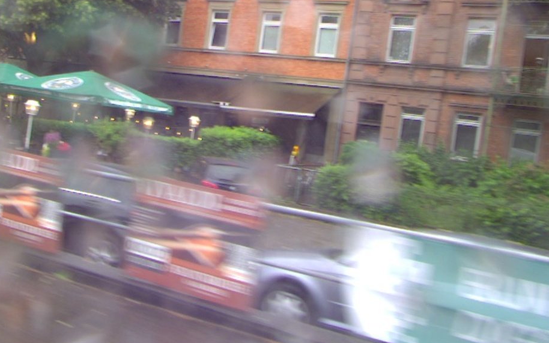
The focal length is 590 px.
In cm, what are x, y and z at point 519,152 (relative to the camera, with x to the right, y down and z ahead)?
(935, -72, 2405)

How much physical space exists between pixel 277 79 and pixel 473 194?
10.2 m

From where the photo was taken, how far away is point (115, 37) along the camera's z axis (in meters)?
25.0

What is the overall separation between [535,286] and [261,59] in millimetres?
24999

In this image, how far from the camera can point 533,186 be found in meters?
21.2

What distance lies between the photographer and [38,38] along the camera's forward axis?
87.0 feet

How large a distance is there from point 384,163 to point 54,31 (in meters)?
14.6

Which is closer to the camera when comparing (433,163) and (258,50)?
(433,163)

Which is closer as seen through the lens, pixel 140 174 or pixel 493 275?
pixel 493 275

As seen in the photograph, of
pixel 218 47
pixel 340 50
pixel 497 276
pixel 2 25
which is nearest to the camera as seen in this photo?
pixel 497 276

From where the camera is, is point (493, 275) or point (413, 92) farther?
point (413, 92)

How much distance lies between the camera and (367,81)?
25737 millimetres

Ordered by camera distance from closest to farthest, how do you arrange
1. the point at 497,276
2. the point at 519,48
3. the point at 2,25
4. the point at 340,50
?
the point at 497,276, the point at 2,25, the point at 519,48, the point at 340,50

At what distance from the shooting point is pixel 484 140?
79.5 ft

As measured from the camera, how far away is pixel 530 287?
3.77 m

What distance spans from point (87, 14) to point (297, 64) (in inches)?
382

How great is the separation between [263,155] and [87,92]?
8972mm

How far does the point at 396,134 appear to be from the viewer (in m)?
25.5

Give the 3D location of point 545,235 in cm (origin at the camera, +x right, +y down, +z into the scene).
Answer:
(728, 163, 1707)

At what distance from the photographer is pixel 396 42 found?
86.0 ft

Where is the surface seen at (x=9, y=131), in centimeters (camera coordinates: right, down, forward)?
(-1029, -148, 2209)

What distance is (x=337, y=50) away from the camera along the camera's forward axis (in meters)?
26.6

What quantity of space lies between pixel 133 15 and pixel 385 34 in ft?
36.9
